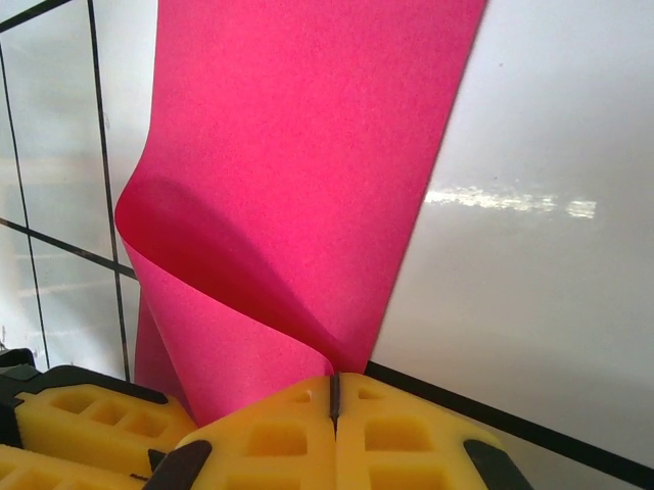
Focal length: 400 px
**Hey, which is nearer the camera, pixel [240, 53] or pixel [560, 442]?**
Depth-wise, of pixel [240, 53] and pixel [560, 442], the nearer is pixel [560, 442].

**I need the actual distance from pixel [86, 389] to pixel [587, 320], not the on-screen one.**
The vector from pixel [86, 389] to pixel [587, 320] has a length of 5.3 in.

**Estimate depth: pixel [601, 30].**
The depth at pixel [601, 30] is 2.2 in.

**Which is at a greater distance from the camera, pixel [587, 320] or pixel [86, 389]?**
From the camera's viewpoint, the farther of pixel [587, 320] and pixel [86, 389] is pixel [86, 389].

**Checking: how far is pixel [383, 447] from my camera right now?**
Pixel [383, 447] sits 2.8 in from the camera.

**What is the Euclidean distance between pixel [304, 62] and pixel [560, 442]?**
In the real scene, pixel [304, 62] and pixel [560, 442] are separated by 3.5 in, point to point.

